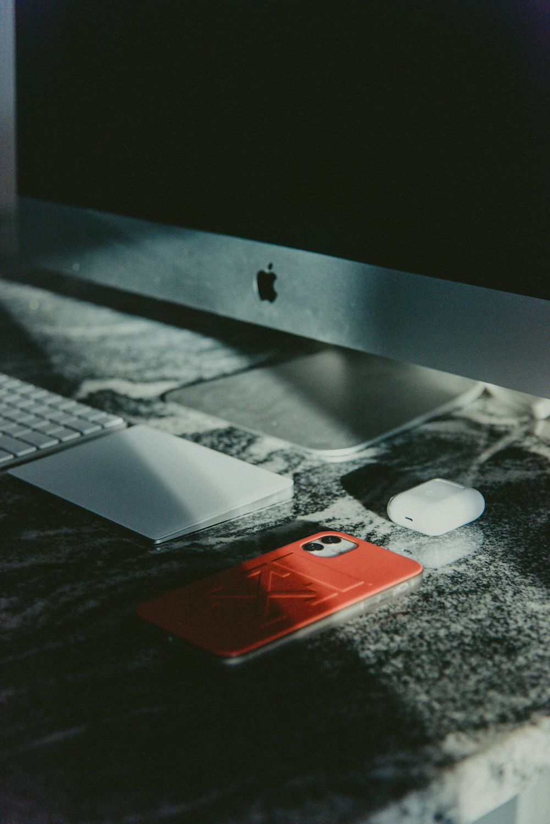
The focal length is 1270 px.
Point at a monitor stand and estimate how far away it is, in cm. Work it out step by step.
Position in the image: (332, 400)
Endpoints: (166, 398), (480, 393)
Span in pixels = sqrt((480 - 166)^2 + (398 - 393)^2) = 314 px
Physical span: about 23.1 cm
Distance from the camera = focal length * physical span / span in pixels = 1270 * 23.1 / 314 = 93.4 cm
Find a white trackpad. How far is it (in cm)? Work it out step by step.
Position in the image: (155, 482)
Endpoints: (11, 470), (291, 494)
Span in pixels = sqrt((291 - 11)^2 + (494 - 470)^2) = 281 px
Physical span: about 17.3 cm
Distance from the camera = focal length * physical span / span in pixels = 1270 * 17.3 / 281 = 78.2 cm
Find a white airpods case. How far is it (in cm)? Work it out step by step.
Position in the image: (435, 507)
Endpoints: (388, 511), (484, 502)
Span in pixels = sqrt((484 - 388)^2 + (511 - 502)^2) = 96 px
Physical span: about 5.6 cm
Distance from the camera = focal length * physical span / span in pixels = 1270 * 5.6 / 96 = 74.1 cm
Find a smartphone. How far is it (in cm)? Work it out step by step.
Position in the image: (282, 595)
Endpoints: (157, 627), (418, 562)
Span in pixels = sqrt((418 - 157)^2 + (627 - 562)^2) = 269 px
Physical span: about 13.9 cm
Distance from the camera = focal length * physical span / span in pixels = 1270 * 13.9 / 269 = 65.6 cm
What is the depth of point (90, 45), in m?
1.010
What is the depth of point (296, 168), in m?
0.862
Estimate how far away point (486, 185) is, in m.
0.757
